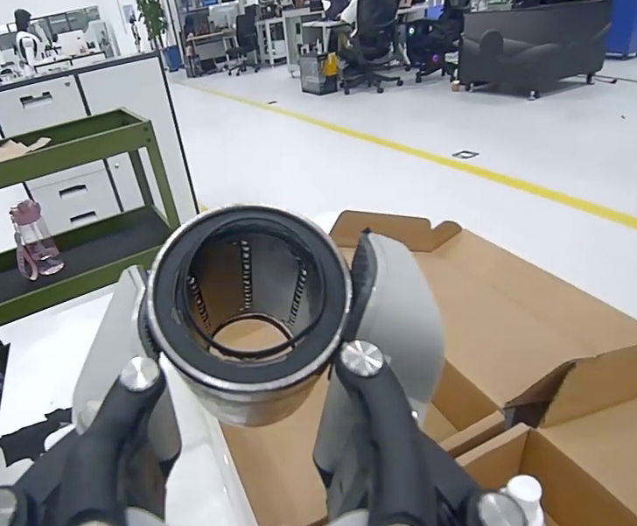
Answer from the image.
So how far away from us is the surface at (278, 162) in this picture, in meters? Estimated at 2.887 m.
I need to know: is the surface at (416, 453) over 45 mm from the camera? Yep
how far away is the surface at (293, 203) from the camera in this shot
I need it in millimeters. I'd say 2299 mm.
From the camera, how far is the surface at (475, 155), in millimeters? It's about 2613 mm away.
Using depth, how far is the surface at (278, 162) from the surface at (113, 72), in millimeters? Around 1351 mm, point to point.
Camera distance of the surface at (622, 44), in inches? 168.3 in or so.
